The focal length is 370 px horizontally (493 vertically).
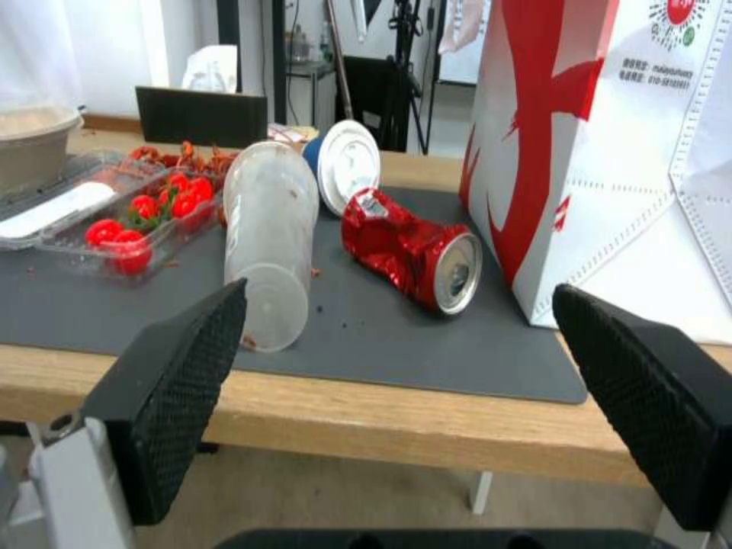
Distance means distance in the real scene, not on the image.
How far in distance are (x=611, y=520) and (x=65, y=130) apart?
141.4cm

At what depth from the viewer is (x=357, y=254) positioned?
380 millimetres

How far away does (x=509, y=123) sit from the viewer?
0.369 m

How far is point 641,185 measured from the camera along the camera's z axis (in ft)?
0.911

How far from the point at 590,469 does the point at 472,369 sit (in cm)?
8.4

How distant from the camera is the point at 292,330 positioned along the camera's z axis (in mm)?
270

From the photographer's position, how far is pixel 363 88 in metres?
2.675

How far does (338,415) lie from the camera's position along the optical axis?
0.229 m

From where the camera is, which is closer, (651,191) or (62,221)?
(651,191)

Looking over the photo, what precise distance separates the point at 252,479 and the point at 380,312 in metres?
0.937

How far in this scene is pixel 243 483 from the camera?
1064 mm

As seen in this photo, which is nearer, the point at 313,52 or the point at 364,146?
the point at 364,146

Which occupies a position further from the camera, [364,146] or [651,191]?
[364,146]

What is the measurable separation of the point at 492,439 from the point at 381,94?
8.451 ft

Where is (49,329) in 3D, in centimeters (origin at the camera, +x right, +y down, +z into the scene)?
(-24.6, 3.1, 28.3)

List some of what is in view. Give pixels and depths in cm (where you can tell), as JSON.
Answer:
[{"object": "clear plastic cup", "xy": [267, 241]}, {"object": "takeout bag", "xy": [610, 152], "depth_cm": 26.9}, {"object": "blue white-lidded cup", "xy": [347, 163], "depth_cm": 47.5}, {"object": "crushed red can", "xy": [412, 252], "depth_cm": 31.8}]

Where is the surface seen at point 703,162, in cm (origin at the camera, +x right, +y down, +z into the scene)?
(24.6, -6.3, 27.0)

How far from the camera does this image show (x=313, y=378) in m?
0.253
